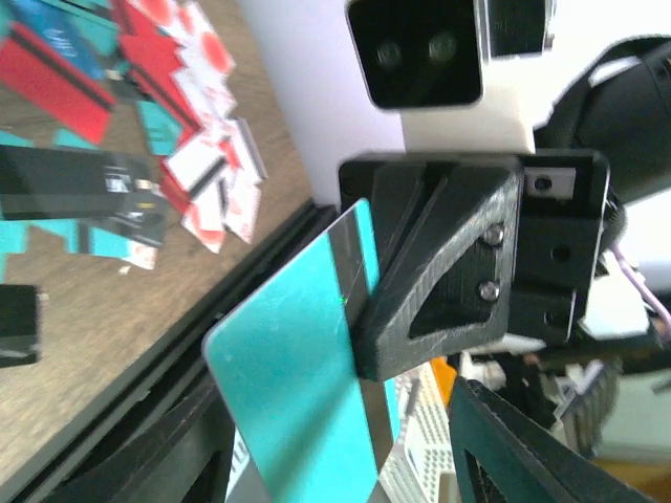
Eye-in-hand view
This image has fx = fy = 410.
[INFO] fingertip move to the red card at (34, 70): Left: 236 mm, then up: 69 mm, then forward: 272 mm
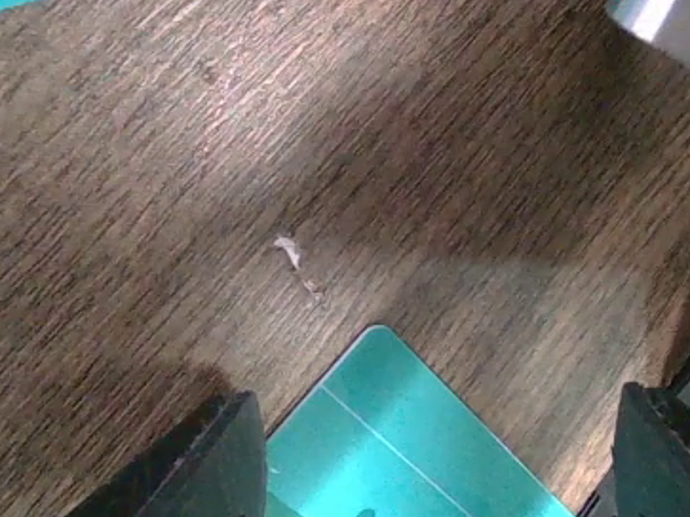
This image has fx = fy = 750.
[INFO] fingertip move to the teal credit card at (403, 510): Left: 6 mm, then down: 26 mm, then forward: 11 mm
